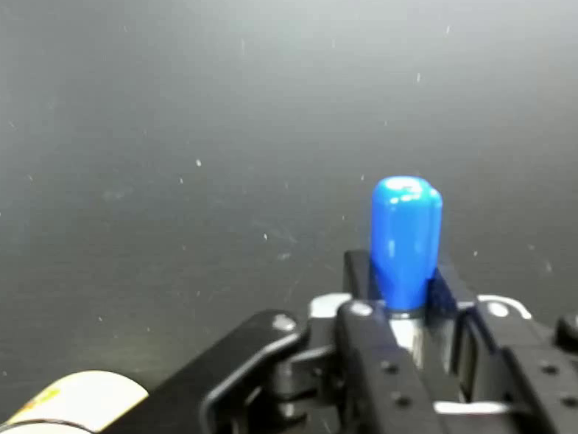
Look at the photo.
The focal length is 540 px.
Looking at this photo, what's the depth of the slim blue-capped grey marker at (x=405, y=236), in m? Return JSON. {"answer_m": 0.148}
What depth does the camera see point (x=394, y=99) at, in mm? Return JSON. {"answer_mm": 337}
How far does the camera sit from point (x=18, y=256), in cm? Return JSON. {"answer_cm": 32.7}
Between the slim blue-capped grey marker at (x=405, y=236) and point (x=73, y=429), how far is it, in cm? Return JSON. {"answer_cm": 18.6}
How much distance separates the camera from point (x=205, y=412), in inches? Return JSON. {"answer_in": 3.6}
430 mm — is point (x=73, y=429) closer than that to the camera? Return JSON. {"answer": true}
